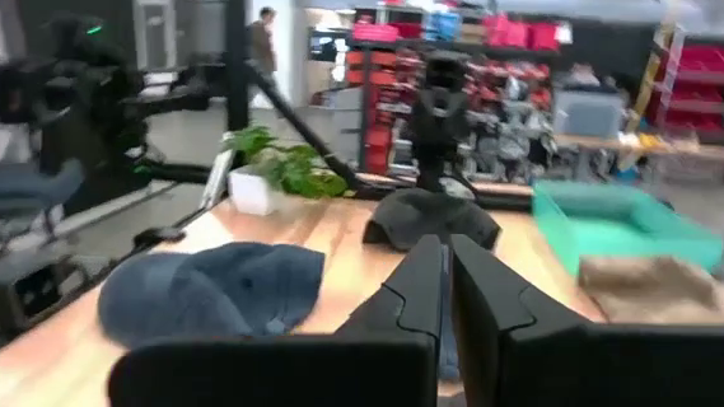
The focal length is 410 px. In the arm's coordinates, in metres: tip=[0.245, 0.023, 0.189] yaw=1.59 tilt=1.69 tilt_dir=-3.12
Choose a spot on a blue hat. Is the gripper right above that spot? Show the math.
Blue hat: pixel (215, 293)
Going straight down, the gripper lands: below the image
Gap right in the image ≈ -0.151 m
Gap up in the image ≈ 0.202 m
Image right, in the arm's axes = (cos(yaw), sin(yaw)) = (cos(1.59), sin(1.59)) = (-0.019, 1.000)
Image up, in the arm's axes = (-sin(yaw), cos(yaw)) = (-1.000, -0.019)
Move = gap right × image right + gap up × image up = -0.151 × (-0.019, 1.000) + 0.202 × (-1.000, -0.019) = (-0.199, -0.155) m
Target = tip + move = (0.245, 0.023) + (-0.199, -0.155) = (0.046, -0.132) m
Length of the move = √((-0.199)² + (-0.155)²) = 0.252 m
Lined up (within 0.02 m)? 0.252 ≥ 0.02, so no
